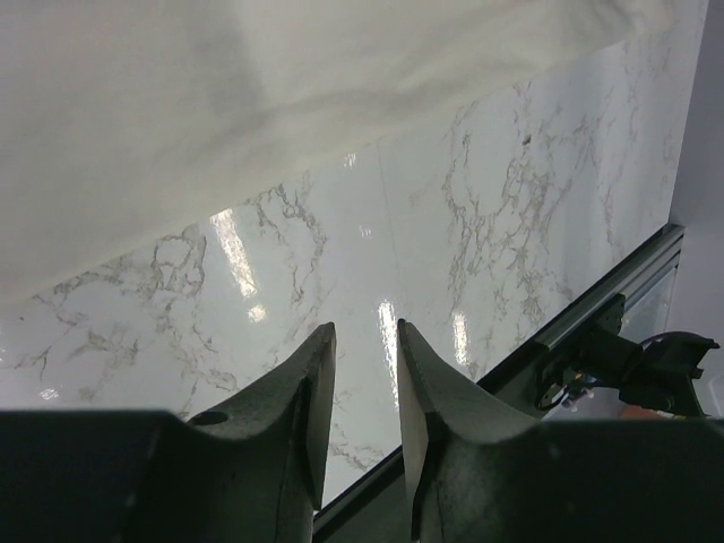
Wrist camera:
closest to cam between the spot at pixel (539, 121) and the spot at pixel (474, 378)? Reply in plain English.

That's the spot at pixel (539, 121).

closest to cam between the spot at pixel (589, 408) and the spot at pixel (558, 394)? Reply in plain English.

That's the spot at pixel (558, 394).

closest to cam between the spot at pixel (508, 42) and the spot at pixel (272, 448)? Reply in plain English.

That's the spot at pixel (272, 448).

